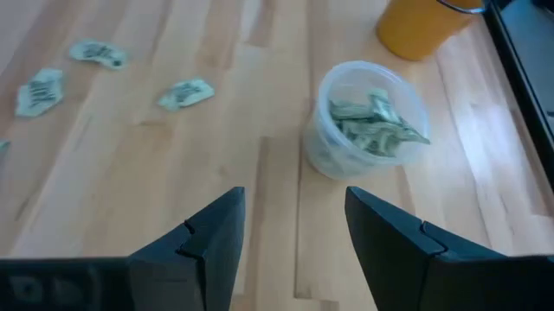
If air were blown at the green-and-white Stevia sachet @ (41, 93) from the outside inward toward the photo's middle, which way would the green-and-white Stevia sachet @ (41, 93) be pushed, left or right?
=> Right
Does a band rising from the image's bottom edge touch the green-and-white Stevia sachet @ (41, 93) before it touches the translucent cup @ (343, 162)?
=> No
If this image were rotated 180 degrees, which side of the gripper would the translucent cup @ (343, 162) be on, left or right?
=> Left
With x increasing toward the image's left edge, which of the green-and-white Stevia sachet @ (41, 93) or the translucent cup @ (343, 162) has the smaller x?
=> The translucent cup
